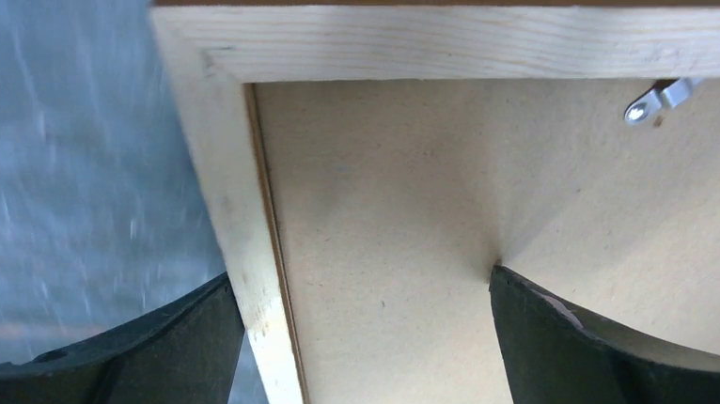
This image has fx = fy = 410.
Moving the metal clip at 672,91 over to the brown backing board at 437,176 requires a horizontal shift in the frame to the left.
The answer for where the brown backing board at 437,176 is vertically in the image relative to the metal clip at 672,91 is down.
